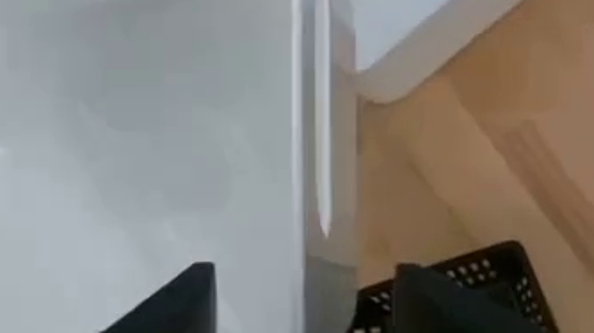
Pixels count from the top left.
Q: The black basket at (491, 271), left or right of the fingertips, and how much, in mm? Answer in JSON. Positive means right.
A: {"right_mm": 126}
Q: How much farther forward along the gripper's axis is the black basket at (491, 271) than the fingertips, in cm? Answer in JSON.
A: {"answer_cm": 20.1}
